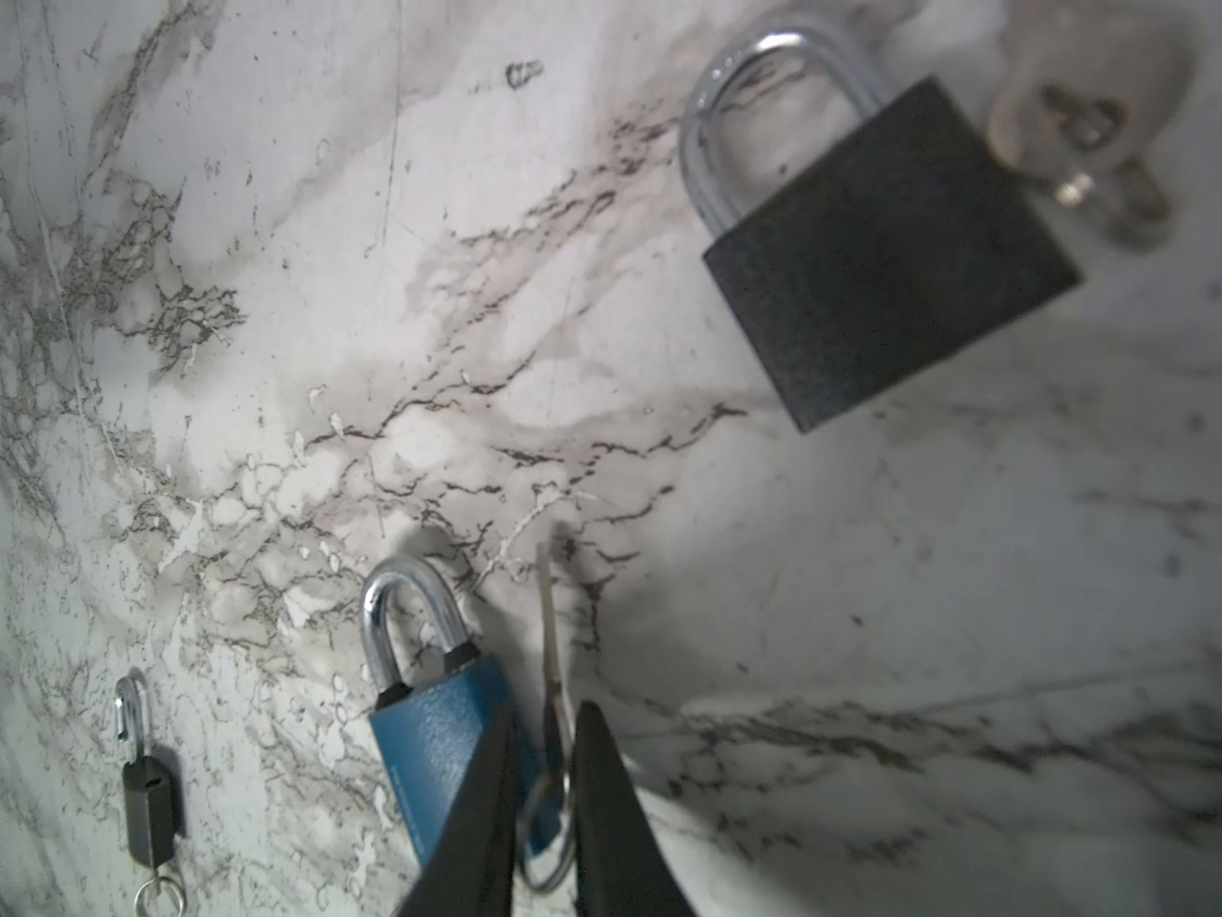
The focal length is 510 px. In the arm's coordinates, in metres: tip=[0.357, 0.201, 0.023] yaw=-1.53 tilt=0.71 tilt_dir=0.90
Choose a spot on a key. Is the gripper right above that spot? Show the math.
Key: pixel (549, 636)
Spot straight below the gripper: (563, 714)
Offset right in the picture: about -0.003 m
Offset up in the picture: about 0.013 m
Picture right, in the arm's axes = (cos(yaw), sin(yaw)) = (cos(-1.53), sin(-1.53)) = (0.041, -0.999)
Picture up, in the arm's axes = (-sin(yaw), cos(yaw)) = (0.999, 0.041)
Move = offset right * picture right + offset up * picture up = -0.003 * (0.041, -0.999) + 0.013 * (0.999, 0.041) = (0.013, 0.004) m
New position = tip + move = (0.357, 0.201) + (0.013, 0.004) = (0.370, 0.205) m
Distance to move = sqrt(0.013^2 + 0.004^2) = 0.014 m
Lined up (within 0.02 m)? 0.014 < 0.02, so yes
